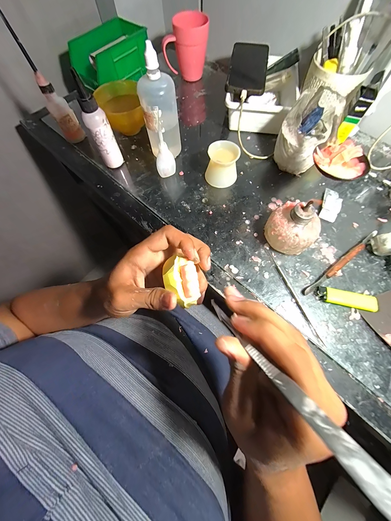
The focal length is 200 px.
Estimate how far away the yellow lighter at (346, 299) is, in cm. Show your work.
Edges: (315, 293), (378, 305)
Real span ≈ 9.5 cm
Span in pixels = √((378 - 315)² + (305 - 293)²) = 64 px
Depth = focal length × real span / span in pixels = 200 × 9.5 / 64 = 29.7 cm
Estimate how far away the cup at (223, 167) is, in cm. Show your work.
Edges: (222, 140), (222, 188)
Real span ≈ 9.0 cm
Span in pixels = 188 - 140 = 48 px
Depth = focal length × real span / span in pixels = 200 × 9.0 / 48 = 37.5 cm
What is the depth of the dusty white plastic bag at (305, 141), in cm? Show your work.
Edges: (328, 90), (282, 170)
Real span ≈ 16.6 cm
Span in pixels = √((328 - 282)² + (170 - 90)²) = 92 px
Depth = focal length × real span / span in pixels = 200 × 16.6 / 92 = 36.1 cm
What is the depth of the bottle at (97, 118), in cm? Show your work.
Edges: (71, 67), (120, 166)
Real span ≈ 19.2 cm
Span in pixels = √((120 - 71)² + (166 - 67)²) = 110 px
Depth = focal length × real span / span in pixels = 200 × 19.2 / 110 = 34.9 cm
